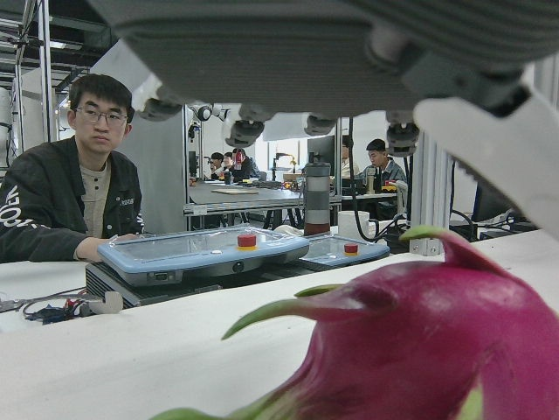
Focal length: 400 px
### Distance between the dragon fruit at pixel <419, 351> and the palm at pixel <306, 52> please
114 mm

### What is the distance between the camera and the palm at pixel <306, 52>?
83 mm

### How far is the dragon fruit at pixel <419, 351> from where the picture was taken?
146 mm

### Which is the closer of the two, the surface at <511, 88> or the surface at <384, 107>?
the surface at <511, 88>

